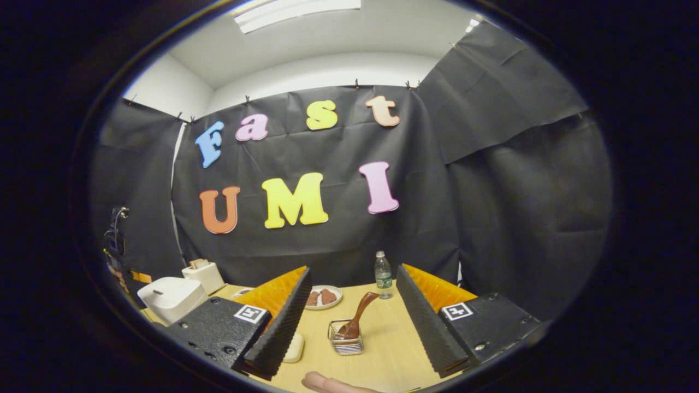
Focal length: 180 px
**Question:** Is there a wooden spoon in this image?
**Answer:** yes

